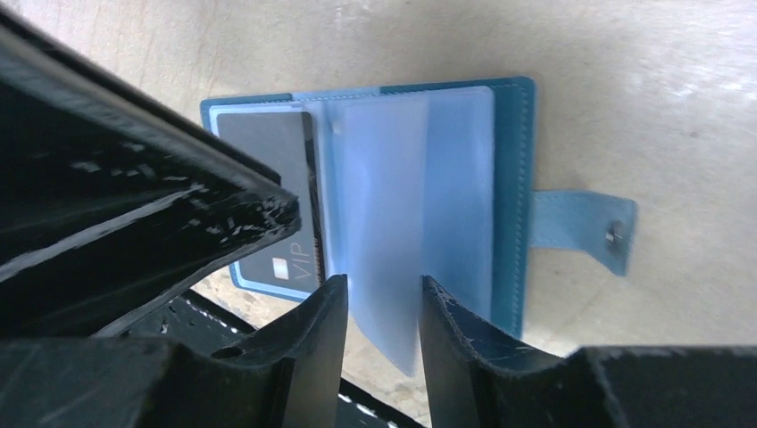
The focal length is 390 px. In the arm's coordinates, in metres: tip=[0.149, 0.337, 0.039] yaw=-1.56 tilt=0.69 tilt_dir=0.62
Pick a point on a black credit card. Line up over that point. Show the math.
Black credit card: at (271, 135)
Spot straight below the gripper: (394, 276)
Offset right in the picture: about -0.061 m
Offset up in the picture: about 0.055 m
Picture right, in the arm's axes = (cos(yaw), sin(yaw)) = (cos(-1.56), sin(-1.56)) = (0.011, -1.000)
Picture up, in the arm's axes = (-sin(yaw), cos(yaw)) = (1.000, 0.011)
Move = offset right * picture right + offset up * picture up = -0.061 * (0.011, -1.000) + 0.055 * (1.000, 0.011) = (0.054, 0.062) m
New position = tip + move = (0.149, 0.337) + (0.054, 0.062) = (0.203, 0.399) m
Distance to move = sqrt(0.054^2 + 0.062^2) = 0.082 m
Lined up to begin with (within 0.02 m)? 0.082 >= 0.02, so no
